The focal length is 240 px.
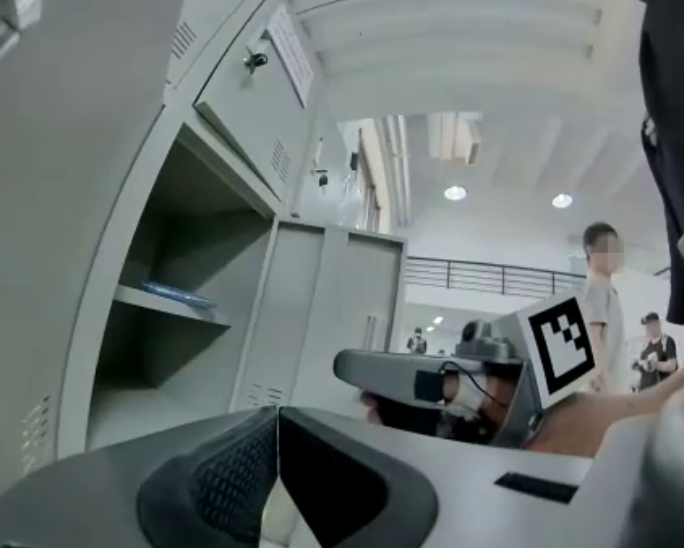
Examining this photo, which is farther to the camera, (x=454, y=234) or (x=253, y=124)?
(x=454, y=234)

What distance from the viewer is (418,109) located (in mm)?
1572

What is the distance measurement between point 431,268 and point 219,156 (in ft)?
22.810

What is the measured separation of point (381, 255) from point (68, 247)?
1.493 ft

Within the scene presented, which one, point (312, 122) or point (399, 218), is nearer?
point (312, 122)

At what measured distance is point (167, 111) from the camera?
8.27 inches

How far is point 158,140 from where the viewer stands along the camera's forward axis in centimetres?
20.5

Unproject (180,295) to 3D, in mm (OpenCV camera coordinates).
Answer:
(-239, 31, 312)

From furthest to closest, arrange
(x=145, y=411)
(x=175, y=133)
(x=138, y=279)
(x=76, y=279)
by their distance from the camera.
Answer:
(x=138, y=279), (x=145, y=411), (x=175, y=133), (x=76, y=279)

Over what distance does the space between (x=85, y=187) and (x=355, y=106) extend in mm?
1951

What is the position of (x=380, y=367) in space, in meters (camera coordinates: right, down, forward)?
(0.030, 0.068, 0.176)

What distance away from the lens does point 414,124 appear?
5.080 metres

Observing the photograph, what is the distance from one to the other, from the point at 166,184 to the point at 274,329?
0.380 meters

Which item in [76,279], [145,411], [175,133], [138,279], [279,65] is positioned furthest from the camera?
[138,279]

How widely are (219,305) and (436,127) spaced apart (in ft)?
20.181

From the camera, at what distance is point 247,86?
12.65 inches

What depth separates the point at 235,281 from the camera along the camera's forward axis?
0.458m

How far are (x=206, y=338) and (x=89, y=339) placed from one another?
302mm

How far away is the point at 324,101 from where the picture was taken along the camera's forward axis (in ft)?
2.219

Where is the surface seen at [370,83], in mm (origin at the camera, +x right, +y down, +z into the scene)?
(273, -1396, 1618)

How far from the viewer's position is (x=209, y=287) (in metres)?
0.471

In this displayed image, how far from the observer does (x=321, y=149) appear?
0.641 metres

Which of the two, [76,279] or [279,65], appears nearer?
[76,279]
